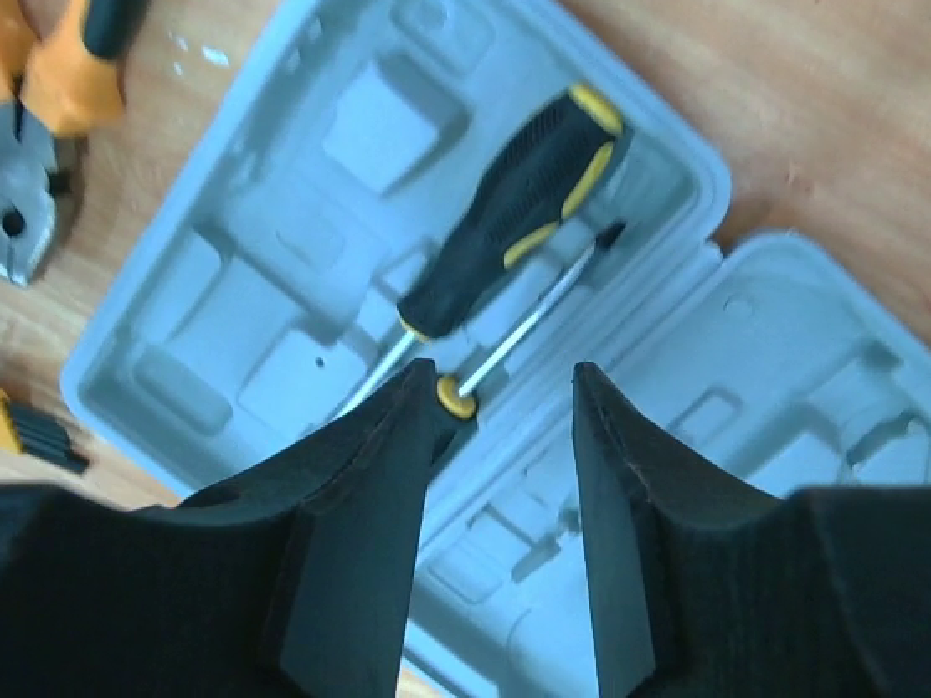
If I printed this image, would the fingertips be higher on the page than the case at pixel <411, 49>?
No.
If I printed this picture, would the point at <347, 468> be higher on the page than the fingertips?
No.
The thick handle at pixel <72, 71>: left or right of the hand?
Left.
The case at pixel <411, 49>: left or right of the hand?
Left.
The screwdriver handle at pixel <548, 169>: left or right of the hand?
Right.
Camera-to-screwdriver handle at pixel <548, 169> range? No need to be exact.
16 cm.
